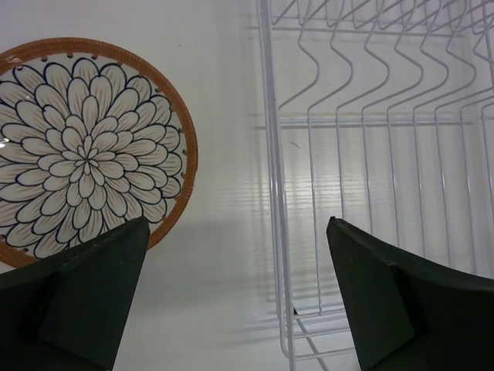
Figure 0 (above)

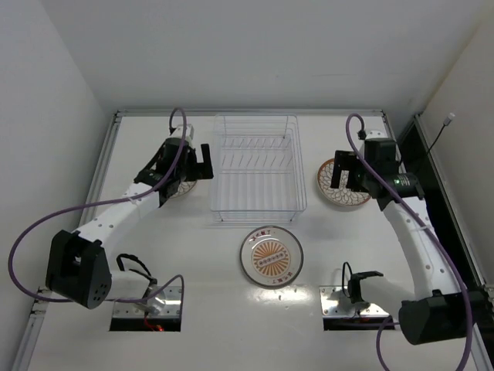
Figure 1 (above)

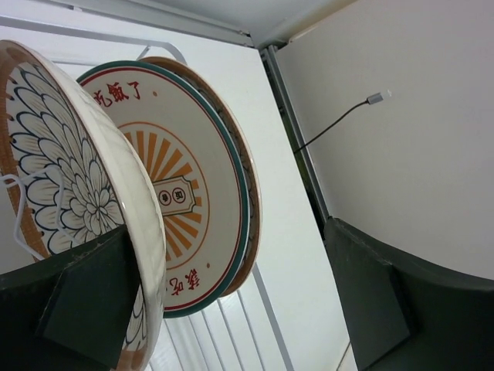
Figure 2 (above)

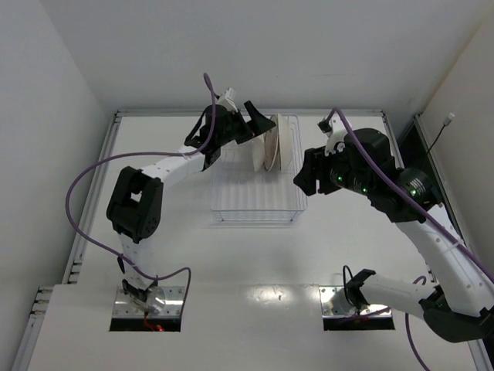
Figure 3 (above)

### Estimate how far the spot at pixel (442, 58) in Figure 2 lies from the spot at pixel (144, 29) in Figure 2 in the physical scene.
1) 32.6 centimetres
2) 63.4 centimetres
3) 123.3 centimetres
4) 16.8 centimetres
2

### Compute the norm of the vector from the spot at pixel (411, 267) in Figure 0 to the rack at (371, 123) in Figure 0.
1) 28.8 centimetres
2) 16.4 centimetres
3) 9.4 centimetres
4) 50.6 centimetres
1

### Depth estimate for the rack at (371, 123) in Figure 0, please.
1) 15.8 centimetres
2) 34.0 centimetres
2

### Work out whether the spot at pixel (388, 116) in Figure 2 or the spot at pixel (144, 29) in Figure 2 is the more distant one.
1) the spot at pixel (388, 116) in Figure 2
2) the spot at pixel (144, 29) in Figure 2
1

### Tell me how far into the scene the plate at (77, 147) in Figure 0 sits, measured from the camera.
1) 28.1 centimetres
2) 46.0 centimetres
1

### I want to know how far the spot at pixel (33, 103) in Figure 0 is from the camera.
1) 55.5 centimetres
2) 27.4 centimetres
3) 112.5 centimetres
2

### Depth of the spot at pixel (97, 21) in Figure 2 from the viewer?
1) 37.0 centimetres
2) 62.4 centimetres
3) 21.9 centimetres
1

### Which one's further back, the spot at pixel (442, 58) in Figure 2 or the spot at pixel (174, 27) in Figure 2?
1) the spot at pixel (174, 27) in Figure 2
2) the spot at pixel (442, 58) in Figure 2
2

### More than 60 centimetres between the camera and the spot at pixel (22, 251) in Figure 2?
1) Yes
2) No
2

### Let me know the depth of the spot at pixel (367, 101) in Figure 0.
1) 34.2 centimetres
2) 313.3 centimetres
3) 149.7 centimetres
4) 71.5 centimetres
1

